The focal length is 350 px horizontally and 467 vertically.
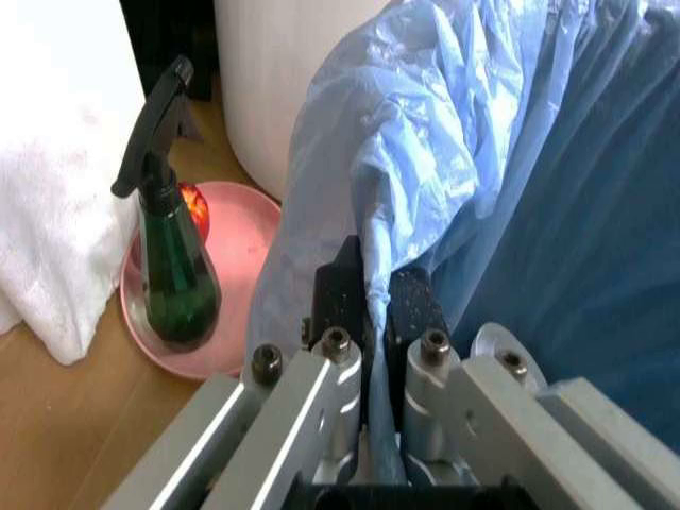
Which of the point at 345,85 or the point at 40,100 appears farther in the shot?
the point at 40,100

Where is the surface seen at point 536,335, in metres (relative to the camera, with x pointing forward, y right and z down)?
(0.253, 0.147, 0.043)

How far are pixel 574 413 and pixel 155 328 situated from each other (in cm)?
37.7

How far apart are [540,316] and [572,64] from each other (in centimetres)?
13.8

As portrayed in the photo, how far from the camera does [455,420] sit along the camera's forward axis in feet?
0.256

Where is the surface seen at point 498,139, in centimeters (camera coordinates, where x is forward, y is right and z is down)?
(14.1, 6.6, -3.6)

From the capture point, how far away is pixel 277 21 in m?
0.359

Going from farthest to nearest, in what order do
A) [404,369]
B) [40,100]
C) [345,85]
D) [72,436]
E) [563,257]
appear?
[72,436] → [40,100] → [563,257] → [345,85] → [404,369]

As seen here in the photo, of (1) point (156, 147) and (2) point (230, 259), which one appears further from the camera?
(2) point (230, 259)

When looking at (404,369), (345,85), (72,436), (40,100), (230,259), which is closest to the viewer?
(404,369)

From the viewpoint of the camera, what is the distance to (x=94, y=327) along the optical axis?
36.9cm

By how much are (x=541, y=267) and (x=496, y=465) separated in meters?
0.203

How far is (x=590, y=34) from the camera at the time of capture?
15.8cm

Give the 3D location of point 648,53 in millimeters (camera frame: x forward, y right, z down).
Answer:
(158, 144, -70)

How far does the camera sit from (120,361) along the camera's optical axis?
1.212 ft

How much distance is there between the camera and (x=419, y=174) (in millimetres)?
113

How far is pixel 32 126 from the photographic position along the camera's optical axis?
0.877ft

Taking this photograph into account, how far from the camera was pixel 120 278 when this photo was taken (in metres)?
0.385

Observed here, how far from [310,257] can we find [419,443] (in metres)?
0.072

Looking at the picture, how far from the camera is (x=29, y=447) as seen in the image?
32.7 cm

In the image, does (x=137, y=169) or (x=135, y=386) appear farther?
(x=135, y=386)

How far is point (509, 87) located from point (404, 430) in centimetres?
11.0

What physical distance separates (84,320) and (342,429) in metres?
0.375
